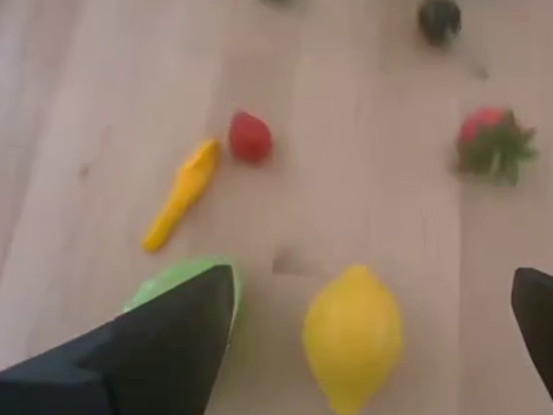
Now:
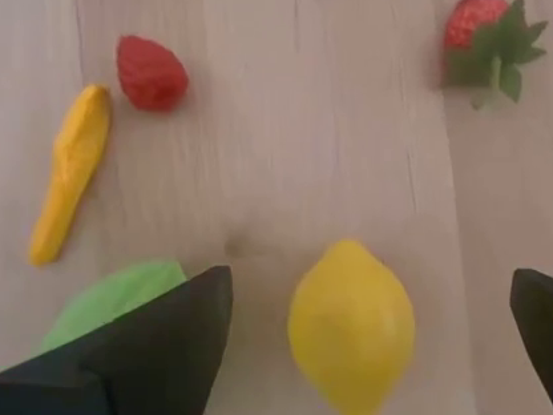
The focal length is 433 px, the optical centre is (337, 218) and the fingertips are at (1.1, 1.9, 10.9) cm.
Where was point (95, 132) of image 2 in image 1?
[205, 167]
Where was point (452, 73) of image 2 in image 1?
[466, 161]
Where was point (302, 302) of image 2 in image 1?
[315, 310]
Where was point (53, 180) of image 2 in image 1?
[172, 192]
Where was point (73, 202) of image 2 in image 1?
[181, 211]
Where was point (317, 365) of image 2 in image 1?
[320, 362]
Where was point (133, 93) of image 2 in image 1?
[235, 148]
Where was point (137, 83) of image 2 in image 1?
[239, 141]
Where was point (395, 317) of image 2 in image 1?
[386, 328]
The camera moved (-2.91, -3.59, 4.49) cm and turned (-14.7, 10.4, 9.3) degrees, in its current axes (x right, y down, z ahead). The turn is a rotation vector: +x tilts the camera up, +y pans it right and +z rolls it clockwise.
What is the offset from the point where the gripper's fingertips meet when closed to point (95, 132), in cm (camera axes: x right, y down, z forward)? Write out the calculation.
Same point in image 1: (205, 167)
Lens distortion: small
With the camera's turn undone = (205, 167) rotated by (14.7, -10.4, -9.3) degrees = (84, 72)
Disparity in y = 72 - 132 = -60 px
Pixels from centre = 72 - 218 = -146 px
Depth = (focal length * move down - pixels from centre * move ahead) / disparity = (433 * (-3.59) - (-146) * 4.49) / (-60) = (-1554.47 - (-655.54)) / (-60) = -898.93 / (-60) = 15.0 cm
Right of the camera = (x - centre x) * depth / focal length = (95 - 337) * 15.0 / 433 = -8.4 cm
Down from the camera = (y - centre y) * depth / focal length = (132 - 218) * 15.0 / 433 = -3.0 cm
Offset = (right, down, depth) - fingertips = (-8.4, -3.0, 15.0) - (1.1, 1.9, 10.9) = (-9.5, -4.9, 4.1) cm
Between the fingers? no
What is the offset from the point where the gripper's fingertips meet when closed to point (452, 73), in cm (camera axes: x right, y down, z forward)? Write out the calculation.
Same point in image 1: (466, 161)
Lens distortion: small
With the camera's turn undone = (466, 161) rotated by (14.7, -10.4, -9.3) degrees = (370, 31)
Disparity in x = 370 - 452 = -82 px
Pixels from centre = 370 - 337 = 33 px
Depth = (focal length * move right - pixels from centre * move ahead) / disparity = (433 * (-2.91) - 33 * 4.49) / (-82) = (-1260.03 - 148.17) / (-82) = -1408.2 / (-82) = 17.2 cm
Right of the camera = (x - centre x) * depth / focal length = (452 - 337) * 17.2 / 433 = 4.6 cm
Down from the camera = (y - centre y) * depth / focal length = (73 - 218) * 17.2 / 433 = -5.8 cm
Offset = (right, down, depth) - fingertips = (4.6, -5.8, 17.2) - (1.1, 1.9, 10.9) = (3.5, -7.7, 6.3) cm
Between the fingers? no
